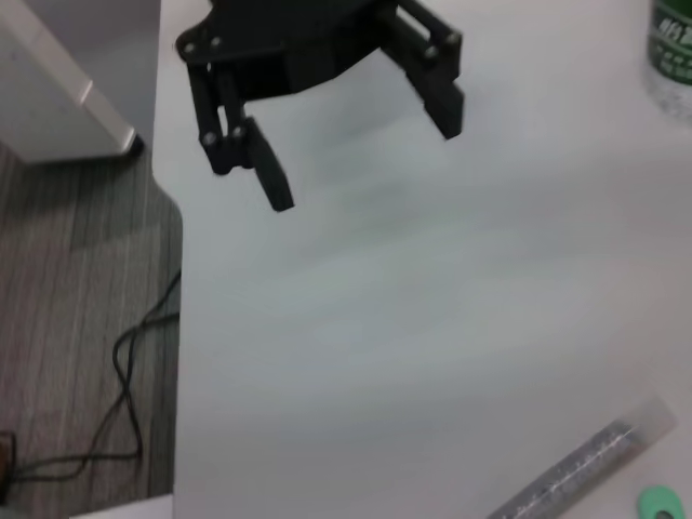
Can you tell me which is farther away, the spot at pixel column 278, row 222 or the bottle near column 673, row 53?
spot at pixel column 278, row 222
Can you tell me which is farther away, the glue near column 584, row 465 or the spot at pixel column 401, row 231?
spot at pixel column 401, row 231
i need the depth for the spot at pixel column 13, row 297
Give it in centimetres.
157.1
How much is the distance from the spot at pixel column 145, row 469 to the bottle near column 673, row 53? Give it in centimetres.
113.3
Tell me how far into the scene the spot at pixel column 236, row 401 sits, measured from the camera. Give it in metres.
0.332
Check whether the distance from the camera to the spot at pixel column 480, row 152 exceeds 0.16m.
Yes.
